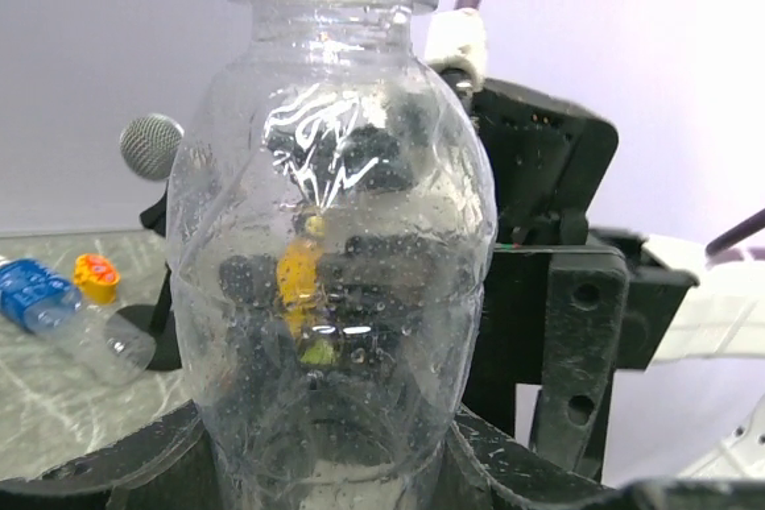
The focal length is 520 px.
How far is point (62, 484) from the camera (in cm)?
6.7
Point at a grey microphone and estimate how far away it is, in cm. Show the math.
Position in the image: (149, 141)
Edge pixels: (138, 176), (158, 115)
Apparent size = √((158 - 138)² + (176 - 115)²) = 64 px
True size ≈ 5.0 cm
Distance = focal length × true size / apparent size = 520 × 5.0 / 64 = 40.6 cm
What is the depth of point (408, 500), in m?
0.085
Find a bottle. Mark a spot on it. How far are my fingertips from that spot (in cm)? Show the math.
Where the fingertips would meet: pixel (336, 381), depth ≈ 14.9 cm
Bottle: pixel (25, 290), depth ≈ 53.7 cm
Ahead = object depth - fingertip depth = 53.7 - 14.9 = 38.8 cm
Right of the fingertips ≈ -34.2 cm
Down from the fingertips ≈ -4.8 cm
Total distance = √(ahead² + right² + down²) = √(38.8² + (-34.2)² + (-4.8)²) = 51.9 cm
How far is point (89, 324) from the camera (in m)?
0.548
